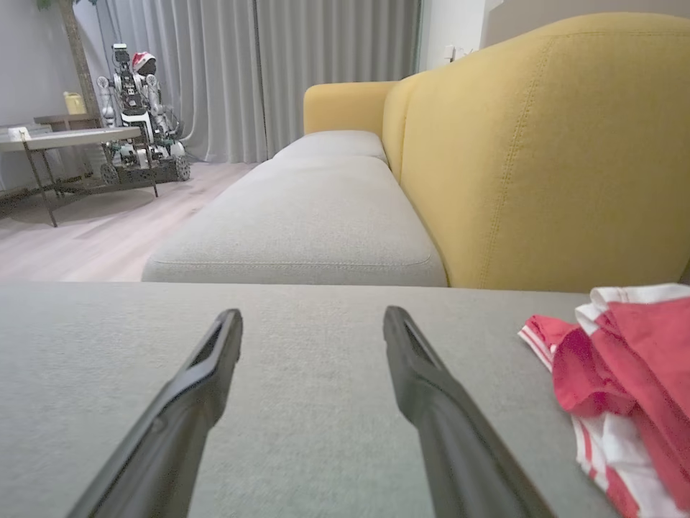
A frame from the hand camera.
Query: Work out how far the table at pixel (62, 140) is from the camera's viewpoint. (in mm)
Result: around 1796 mm
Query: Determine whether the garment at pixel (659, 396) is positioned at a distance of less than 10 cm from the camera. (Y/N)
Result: N
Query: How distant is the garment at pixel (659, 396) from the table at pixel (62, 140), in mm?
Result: around 2444 mm
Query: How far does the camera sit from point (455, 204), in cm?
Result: around 66.5 cm
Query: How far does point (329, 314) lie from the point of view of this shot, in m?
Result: around 0.371 m
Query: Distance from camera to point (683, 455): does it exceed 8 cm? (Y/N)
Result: Y
